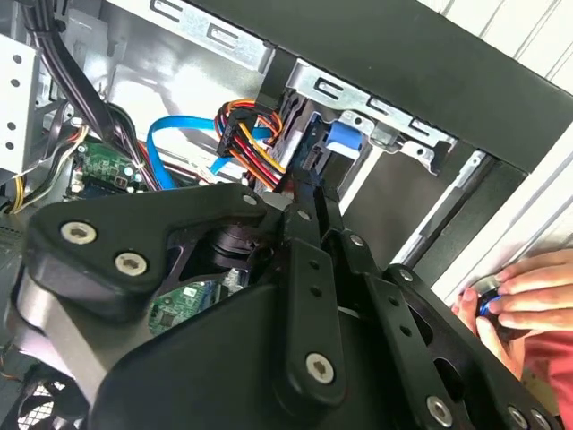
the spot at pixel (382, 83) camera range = 0.144m.
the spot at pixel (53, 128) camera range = 0.236m.
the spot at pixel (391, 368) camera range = 0.072m.
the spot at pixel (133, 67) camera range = 0.296m.
